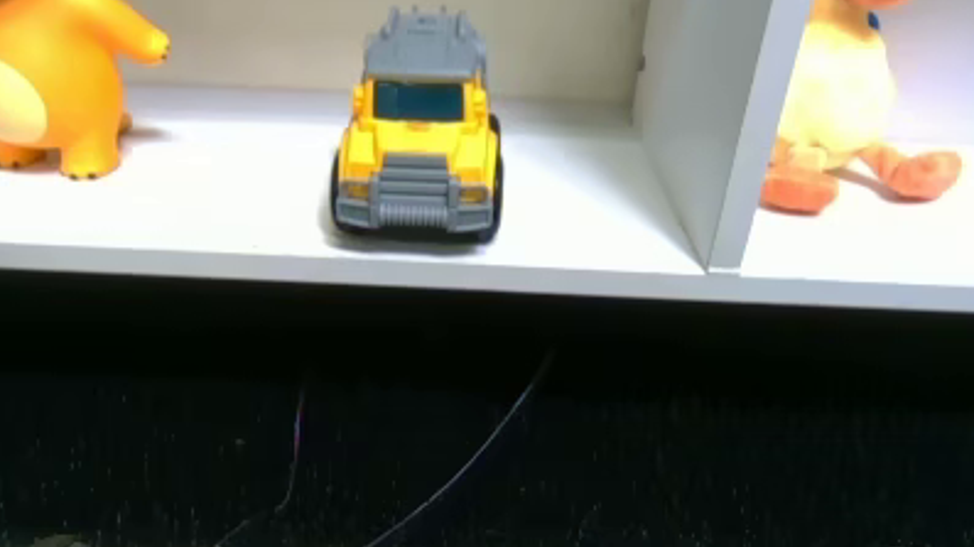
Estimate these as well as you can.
How far back from the lens is the truck at pixel <418, 128> (metres)? Number only.
Answer: 0.275
Exceeds 0.11 meters in width: the truck at pixel <418, 128>? Write 1 for yes and 0 for no.
Answer: 0
